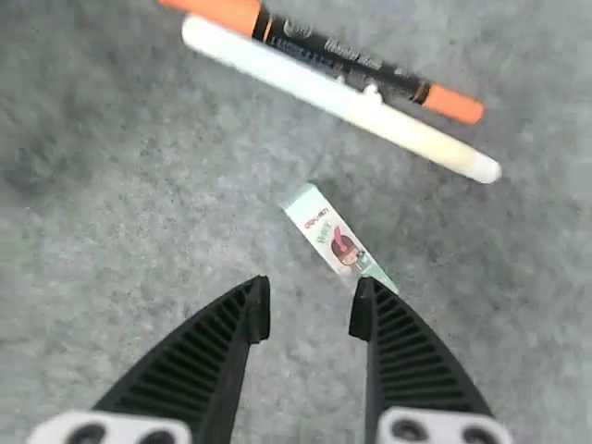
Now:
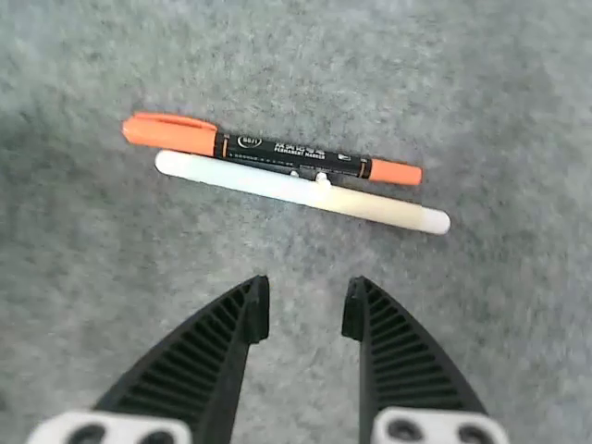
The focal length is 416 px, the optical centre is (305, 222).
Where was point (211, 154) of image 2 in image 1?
[250, 33]
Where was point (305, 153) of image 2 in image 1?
[359, 58]
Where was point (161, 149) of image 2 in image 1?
[191, 13]
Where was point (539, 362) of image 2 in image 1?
[549, 341]
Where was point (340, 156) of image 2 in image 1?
[397, 72]
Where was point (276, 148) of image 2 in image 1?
[326, 45]
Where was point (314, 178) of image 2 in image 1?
[362, 90]
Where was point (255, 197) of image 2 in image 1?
[290, 99]
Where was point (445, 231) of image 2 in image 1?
[490, 182]
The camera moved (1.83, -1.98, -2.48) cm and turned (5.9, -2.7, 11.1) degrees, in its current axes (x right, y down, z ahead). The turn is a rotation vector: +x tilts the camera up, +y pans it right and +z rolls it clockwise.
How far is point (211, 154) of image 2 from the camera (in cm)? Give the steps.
In image 1: (250, 33)
Lens distortion: small
Corrected for the turn = (250, 33) rotated by (-5.9, 2.7, -11.1) degrees = (242, 95)
Parallax in y = 95 - 154 = -59 px
Pixels from centre = 95 - 222 = -127 px
Depth = (focal length * move down - pixels from centre * move ahead) / parallax = (416 * (-1.98) - (-127) * (-2.48)) / (-59) = (-823.68 - 314.96) / (-59) = -1138.64 / (-59) = 19.3 cm
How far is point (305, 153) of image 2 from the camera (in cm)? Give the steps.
In image 1: (359, 58)
Lens distortion: small
Corrected for the turn = (359, 58) rotated by (-5.9, 2.7, -11.1) degrees = (349, 96)
Parallax in y = 96 - 153 = -57 px
Pixels from centre = 96 - 222 = -126 px
Depth = (focal length * move down - pixels from centre * move ahead) / parallax = (416 * (-1.98) - (-126) * (-2.48)) / (-57) = (-823.68 - 312.48) / (-57) = -1136.16 / (-57) = 19.9 cm
